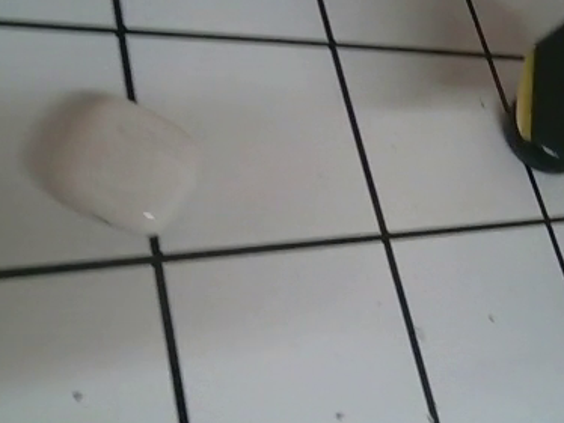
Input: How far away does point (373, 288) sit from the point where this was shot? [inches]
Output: 9.8
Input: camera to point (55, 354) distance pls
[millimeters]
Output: 196
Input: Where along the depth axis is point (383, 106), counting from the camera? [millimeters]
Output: 290
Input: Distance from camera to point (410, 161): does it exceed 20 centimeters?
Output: yes
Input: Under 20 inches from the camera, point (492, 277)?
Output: yes
